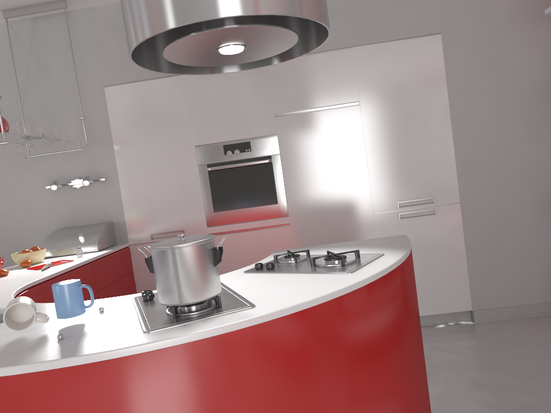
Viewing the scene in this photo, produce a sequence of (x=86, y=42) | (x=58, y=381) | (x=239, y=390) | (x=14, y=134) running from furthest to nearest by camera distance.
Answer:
(x=86, y=42)
(x=14, y=134)
(x=239, y=390)
(x=58, y=381)

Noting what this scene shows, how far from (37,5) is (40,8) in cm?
3

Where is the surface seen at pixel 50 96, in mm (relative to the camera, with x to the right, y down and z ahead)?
(-1642, -804, 3489)

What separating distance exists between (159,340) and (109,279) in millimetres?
2168

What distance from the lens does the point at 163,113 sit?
344cm

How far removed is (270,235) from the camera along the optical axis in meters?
3.44

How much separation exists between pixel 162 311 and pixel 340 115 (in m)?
2.32

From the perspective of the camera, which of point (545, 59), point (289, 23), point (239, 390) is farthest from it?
point (545, 59)

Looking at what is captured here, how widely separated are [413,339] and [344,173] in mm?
1782

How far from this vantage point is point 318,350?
131cm

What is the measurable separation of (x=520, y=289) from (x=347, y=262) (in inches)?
88.8

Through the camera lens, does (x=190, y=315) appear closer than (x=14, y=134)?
Yes

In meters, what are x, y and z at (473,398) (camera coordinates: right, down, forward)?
(0.98, 0.95, 2.37)

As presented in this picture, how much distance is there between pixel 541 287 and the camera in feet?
10.9

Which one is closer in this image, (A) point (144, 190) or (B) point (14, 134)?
(B) point (14, 134)

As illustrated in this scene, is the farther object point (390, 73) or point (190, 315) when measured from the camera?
point (390, 73)

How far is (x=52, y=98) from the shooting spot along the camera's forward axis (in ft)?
11.4

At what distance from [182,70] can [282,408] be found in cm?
123

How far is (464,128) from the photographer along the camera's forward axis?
329cm

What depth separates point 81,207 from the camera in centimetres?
354

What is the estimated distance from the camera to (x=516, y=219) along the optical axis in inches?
130

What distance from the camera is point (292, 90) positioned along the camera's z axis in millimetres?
3354

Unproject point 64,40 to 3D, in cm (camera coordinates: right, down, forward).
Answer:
(-152, -120, 345)
